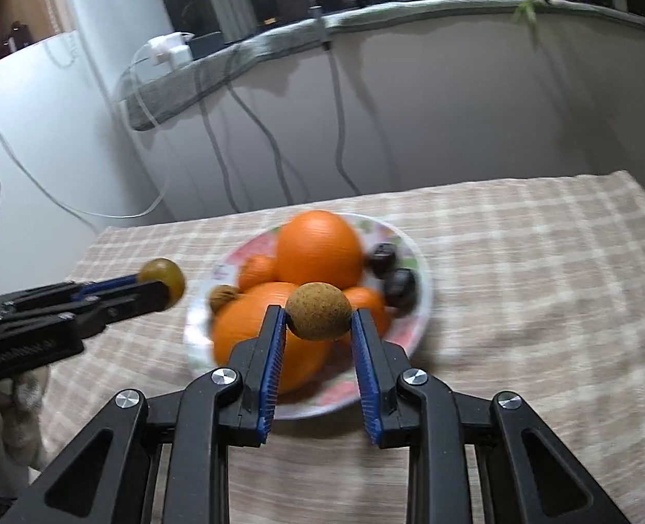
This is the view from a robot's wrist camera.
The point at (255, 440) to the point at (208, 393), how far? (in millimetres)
17 millimetres
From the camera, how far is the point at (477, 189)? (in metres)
0.299 metres
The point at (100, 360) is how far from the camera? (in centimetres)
26.2 centimetres
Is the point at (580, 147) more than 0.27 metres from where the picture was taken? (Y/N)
Y
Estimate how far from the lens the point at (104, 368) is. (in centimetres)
25.2 centimetres
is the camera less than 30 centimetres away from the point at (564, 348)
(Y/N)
Y
